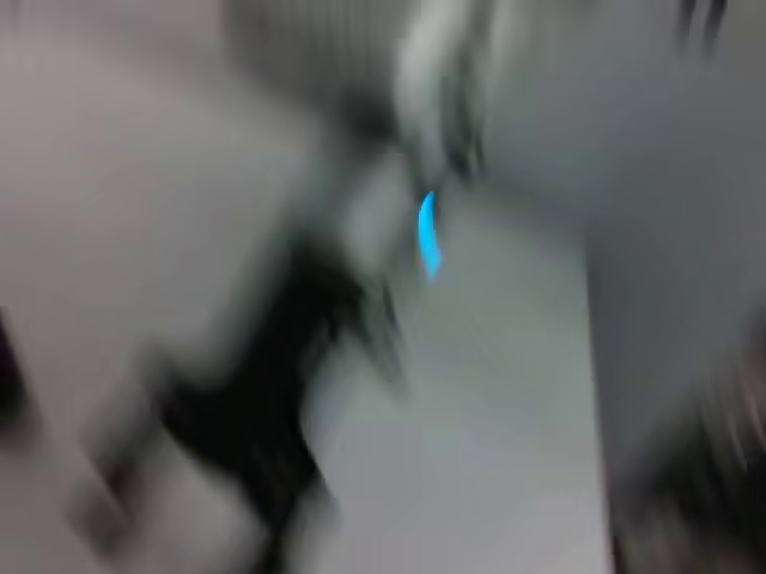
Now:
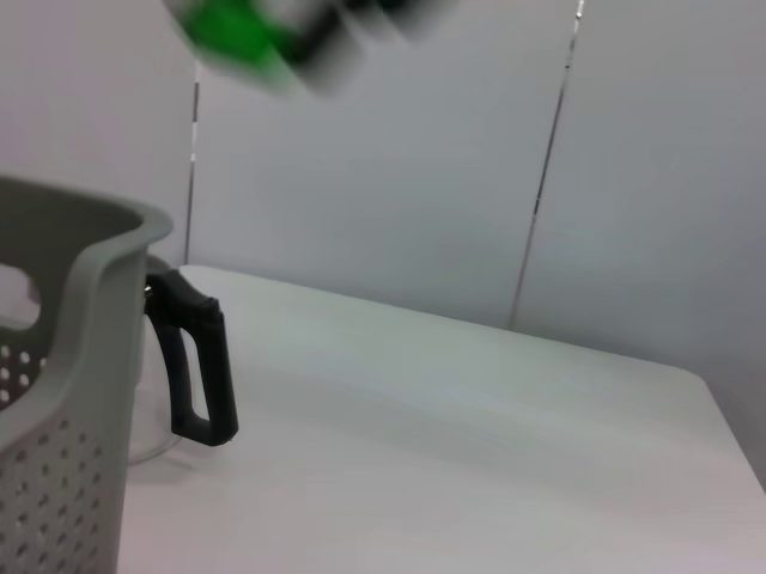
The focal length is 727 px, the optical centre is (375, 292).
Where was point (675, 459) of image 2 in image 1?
[530, 436]
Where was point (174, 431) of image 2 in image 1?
out of view
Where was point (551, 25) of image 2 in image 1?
out of view
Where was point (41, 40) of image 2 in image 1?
out of view
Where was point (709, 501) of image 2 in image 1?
[547, 498]
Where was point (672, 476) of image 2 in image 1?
[520, 462]
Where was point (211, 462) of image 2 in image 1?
[31, 461]
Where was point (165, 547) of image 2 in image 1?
out of view
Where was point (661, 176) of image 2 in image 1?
[600, 89]
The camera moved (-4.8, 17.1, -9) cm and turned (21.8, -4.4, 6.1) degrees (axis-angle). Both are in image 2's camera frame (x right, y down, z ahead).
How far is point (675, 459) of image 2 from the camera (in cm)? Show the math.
Match in image 1: (530, 436)
Lens distortion: small
Without the rotation = (530, 436) rotated by (-21.8, 4.4, -6.1) degrees = (655, 746)
Parallax in y = 746 − 459 = 287 px
Pixels from centre = 746 − 292 = 454 px
Depth = (focal length × move down − pixels from centre × move ahead) ÷ parallax = (727 × 17.1 − 454 × (-9)) ÷ 287 = (12431.7 − (-4086)) ÷ 287 = 16517.7 ÷ 287 = 57.6 cm
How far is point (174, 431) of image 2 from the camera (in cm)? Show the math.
Match in image 1: out of view, so can't triangulate
Depth ≈ 45.2 cm
